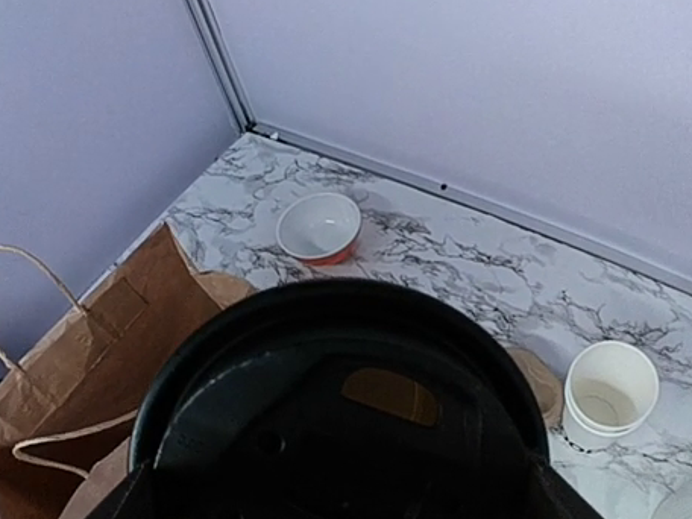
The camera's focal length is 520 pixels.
Is the camera closer to the spot at pixel (320, 14) than to the spot at pixel (357, 490)? Answer in JSON.
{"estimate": false}
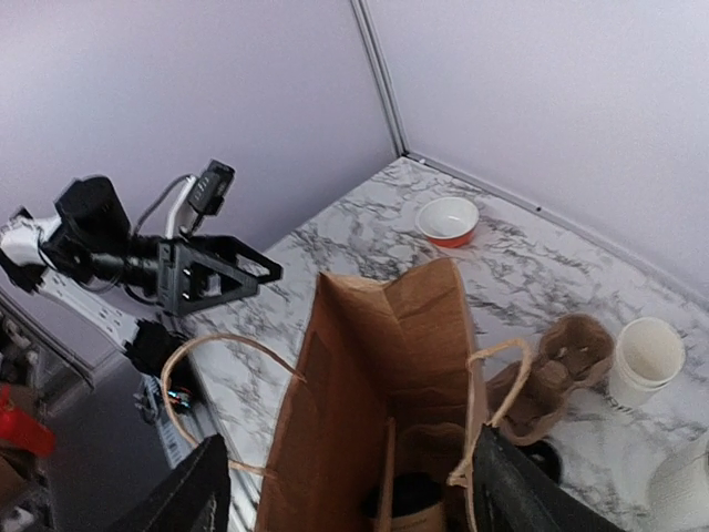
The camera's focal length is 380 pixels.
Is the camera closer to the spot at pixel (249, 123) than to the spot at pixel (327, 486)? Answer in JSON.
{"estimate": false}
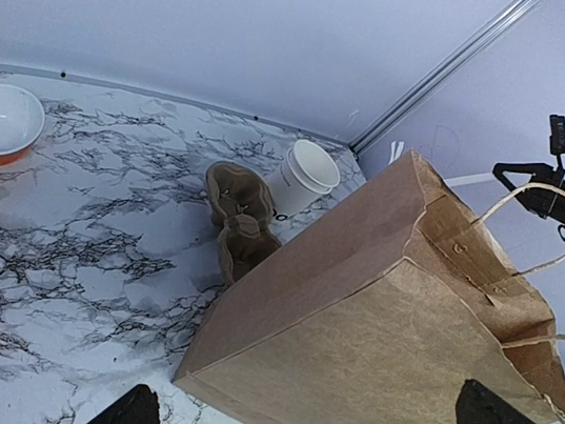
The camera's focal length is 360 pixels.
Is the camera closer to the spot at pixel (502, 141) than to the spot at pixel (22, 32)? Answer in JSON.
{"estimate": false}
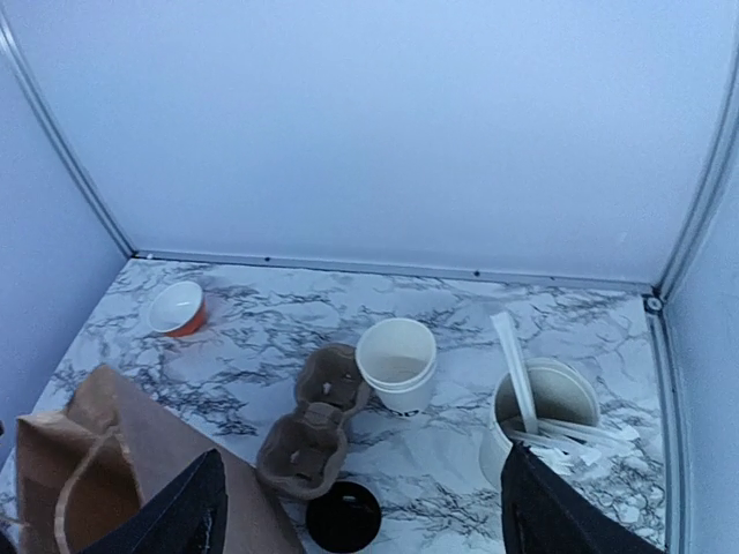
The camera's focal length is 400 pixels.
Is the camera closer to the spot at pixel (288, 468) than to the spot at pixel (551, 441)? Answer in JSON.
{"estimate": false}
